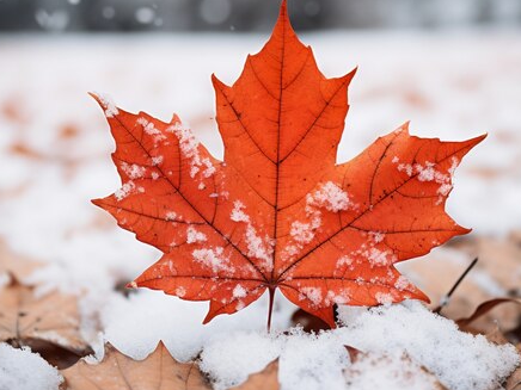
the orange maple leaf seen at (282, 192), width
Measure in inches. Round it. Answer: about 4 inches
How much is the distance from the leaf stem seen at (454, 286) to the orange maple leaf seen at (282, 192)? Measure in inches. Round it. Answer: about 2 inches
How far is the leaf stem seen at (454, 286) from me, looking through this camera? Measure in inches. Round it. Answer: about 8 inches
